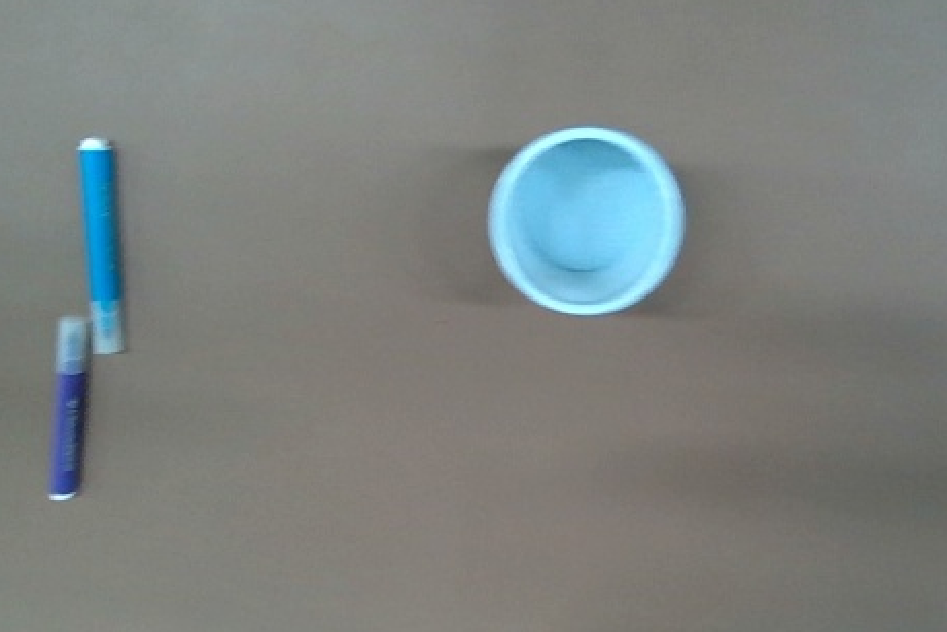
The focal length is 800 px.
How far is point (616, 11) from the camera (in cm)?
43.7
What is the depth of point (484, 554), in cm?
55.8
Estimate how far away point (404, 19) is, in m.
0.45
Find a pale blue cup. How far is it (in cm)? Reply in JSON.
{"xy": [587, 208], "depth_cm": 47.1}
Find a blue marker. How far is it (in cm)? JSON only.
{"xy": [93, 155], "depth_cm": 46.8}
